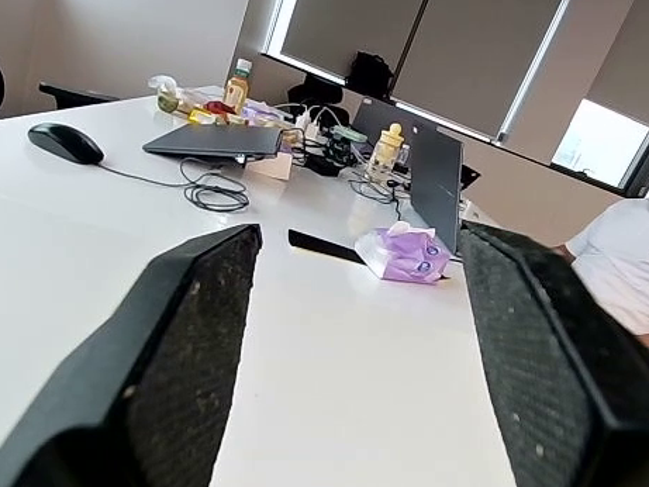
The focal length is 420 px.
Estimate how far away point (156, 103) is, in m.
1.20
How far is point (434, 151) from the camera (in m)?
0.99
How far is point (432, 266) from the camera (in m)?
0.66
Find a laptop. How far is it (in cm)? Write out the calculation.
Pixel: (216, 142)
Opposite edges: (157, 139), (279, 146)
Apparent span = sqrt((279 - 157)^2 + (146 - 139)^2) = 122 px
True span ≈ 24.0 cm
Depth = focal length * true span / apparent span = 420 * 24.0 / 122 = 82.6 cm
